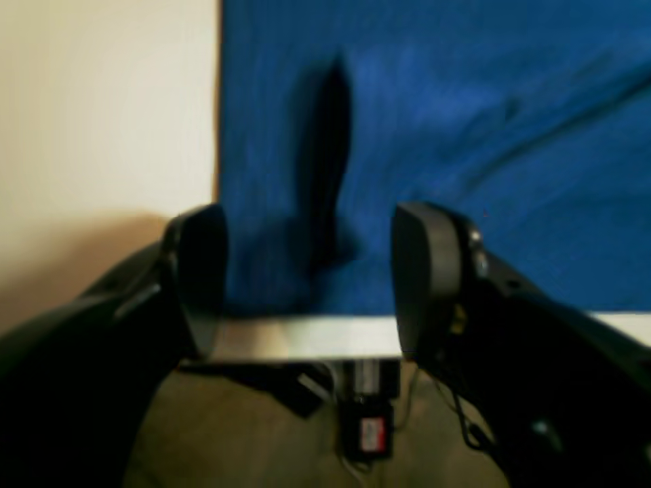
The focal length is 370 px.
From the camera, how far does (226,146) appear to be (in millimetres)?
140

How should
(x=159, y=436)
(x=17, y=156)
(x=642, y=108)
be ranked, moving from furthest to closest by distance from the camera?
(x=159, y=436) → (x=642, y=108) → (x=17, y=156)

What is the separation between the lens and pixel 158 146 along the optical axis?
0.445 ft

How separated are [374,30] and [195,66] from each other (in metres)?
0.07

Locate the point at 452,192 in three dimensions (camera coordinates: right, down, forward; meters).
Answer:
(0.056, -0.023, 0.164)

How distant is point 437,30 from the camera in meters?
0.16

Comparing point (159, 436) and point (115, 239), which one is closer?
point (115, 239)

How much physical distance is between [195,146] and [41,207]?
0.191 ft

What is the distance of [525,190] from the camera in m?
0.17

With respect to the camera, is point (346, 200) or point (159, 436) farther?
point (159, 436)

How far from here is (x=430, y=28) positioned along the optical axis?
0.520 feet

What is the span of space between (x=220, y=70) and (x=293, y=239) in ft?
0.23

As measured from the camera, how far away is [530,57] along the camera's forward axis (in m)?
0.16

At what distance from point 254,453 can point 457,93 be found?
937 millimetres

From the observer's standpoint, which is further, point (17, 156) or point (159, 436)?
point (159, 436)

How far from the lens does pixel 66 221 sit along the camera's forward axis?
12.9cm

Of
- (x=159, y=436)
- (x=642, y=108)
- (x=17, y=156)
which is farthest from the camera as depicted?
(x=159, y=436)

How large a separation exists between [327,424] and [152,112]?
920mm

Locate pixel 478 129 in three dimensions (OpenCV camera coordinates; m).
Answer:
(0.066, -0.050, 0.161)

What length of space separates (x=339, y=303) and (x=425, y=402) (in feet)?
3.10

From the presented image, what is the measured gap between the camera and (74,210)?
0.426 feet

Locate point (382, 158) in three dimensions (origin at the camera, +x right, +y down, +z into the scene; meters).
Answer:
(0.023, -0.034, 0.149)

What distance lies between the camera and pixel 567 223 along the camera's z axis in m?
0.18
